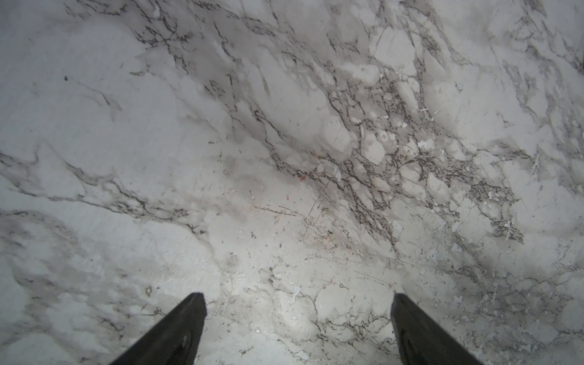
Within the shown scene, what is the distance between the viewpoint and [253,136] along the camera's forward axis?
0.175 m

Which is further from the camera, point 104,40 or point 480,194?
point 480,194

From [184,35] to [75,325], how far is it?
0.217 meters

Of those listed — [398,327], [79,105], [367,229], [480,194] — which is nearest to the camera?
[398,327]

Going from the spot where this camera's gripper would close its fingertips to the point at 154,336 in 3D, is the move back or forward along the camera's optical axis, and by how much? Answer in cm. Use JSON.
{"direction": "back", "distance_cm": 2.7}

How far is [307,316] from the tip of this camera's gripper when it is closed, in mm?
121

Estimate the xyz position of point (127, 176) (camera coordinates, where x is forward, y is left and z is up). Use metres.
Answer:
(0.152, 0.125, 0.007)

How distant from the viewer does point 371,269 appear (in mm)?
212

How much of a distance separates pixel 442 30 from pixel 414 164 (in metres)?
0.139

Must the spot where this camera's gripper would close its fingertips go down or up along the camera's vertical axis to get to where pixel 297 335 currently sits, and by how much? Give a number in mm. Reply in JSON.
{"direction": "down", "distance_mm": 83}

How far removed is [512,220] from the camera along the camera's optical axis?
0.266 meters

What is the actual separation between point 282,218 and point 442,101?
0.213 metres

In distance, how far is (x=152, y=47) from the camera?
0.498 ft

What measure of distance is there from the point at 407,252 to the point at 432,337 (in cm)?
17.5

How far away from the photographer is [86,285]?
0.150 meters

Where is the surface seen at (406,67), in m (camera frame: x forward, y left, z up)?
(0.211, -0.115, 0.115)

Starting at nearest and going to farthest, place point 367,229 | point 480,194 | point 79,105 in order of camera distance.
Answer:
point 79,105 < point 367,229 < point 480,194

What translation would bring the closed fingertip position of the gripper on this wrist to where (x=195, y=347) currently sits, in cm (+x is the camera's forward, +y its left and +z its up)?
(-0.7, 4.3, -1.4)

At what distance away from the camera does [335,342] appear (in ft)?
0.674

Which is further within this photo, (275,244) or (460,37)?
(460,37)

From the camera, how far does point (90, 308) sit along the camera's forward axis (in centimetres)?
15.1

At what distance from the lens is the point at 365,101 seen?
0.659 feet

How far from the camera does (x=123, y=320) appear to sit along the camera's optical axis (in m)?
0.157

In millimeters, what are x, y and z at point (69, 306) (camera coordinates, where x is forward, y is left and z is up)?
(148, 163, -81)

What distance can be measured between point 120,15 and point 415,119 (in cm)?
26.6

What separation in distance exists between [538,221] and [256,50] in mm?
409

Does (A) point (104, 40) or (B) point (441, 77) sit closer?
(A) point (104, 40)
